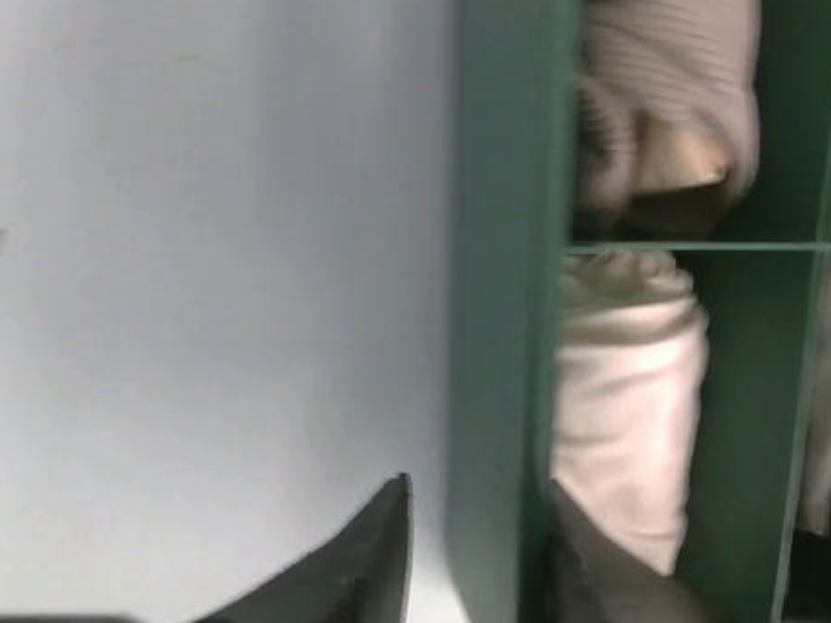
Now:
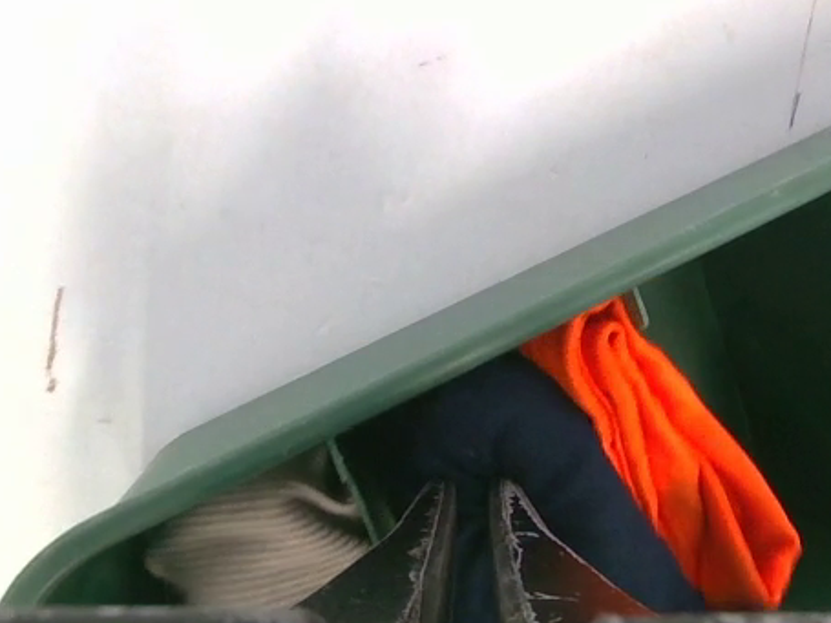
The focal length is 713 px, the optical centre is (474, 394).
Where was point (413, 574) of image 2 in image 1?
on the gripper
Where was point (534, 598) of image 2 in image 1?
on the gripper
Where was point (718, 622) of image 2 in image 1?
on the gripper
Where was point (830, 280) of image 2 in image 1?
out of view
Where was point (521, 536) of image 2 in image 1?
on the gripper
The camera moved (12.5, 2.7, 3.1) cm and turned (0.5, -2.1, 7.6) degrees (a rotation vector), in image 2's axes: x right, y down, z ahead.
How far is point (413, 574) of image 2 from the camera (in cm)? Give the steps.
In image 1: it moves with the camera, so can't triangulate
Estimated depth ≈ 9.1 cm
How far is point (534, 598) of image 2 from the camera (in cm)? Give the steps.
In image 1: it moves with the camera, so can't triangulate
Estimated depth ≈ 8.2 cm
